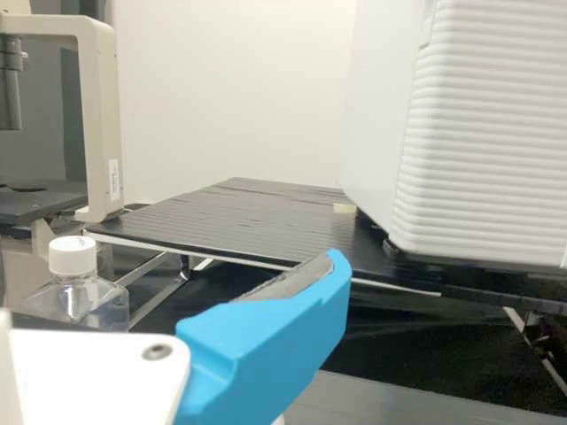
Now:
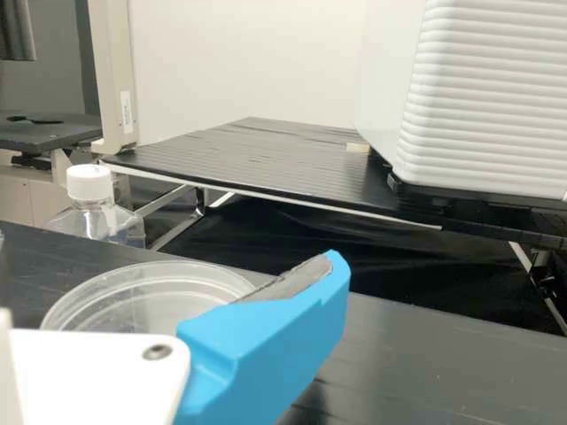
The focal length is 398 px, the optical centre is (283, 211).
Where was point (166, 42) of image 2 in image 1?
[152, 106]
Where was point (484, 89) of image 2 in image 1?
[476, 161]
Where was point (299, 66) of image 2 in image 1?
[282, 129]
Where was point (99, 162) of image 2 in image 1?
[83, 232]
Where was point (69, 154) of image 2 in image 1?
[50, 222]
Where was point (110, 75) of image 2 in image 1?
[98, 144]
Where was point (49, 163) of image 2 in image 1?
[28, 232]
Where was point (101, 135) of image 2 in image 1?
[86, 203]
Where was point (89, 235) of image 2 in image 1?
[70, 313]
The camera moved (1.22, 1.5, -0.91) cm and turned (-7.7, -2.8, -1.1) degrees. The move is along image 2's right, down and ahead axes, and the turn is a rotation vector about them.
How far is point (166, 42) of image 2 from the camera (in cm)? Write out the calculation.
Same point in image 1: (152, 106)
Lens distortion: small
Without the rotation = (152, 106) rotated by (7.7, 2.8, 1.1) degrees = (170, 46)
Parallax in x = 170 - 166 = 4 px, too small to triangulate
Depth by eye: about 117.6 cm
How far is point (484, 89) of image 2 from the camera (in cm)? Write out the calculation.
Same point in image 1: (476, 161)
Lens distortion: small
Without the rotation = (476, 161) rotated by (7.7, 2.8, 1.1) degrees = (508, 107)
Parallax in x = 508 - 484 = 24 px
Pixels from centre = 508 - 283 = 225 px
Depth = (focal length * move right - pixels from centre * move ahead) / parallax = (398 * 1.22 - 225 * (-0.91)) / 24 = (485.56 - (-204.75)) / 24 = 690.31 / 24 = 28.8 cm
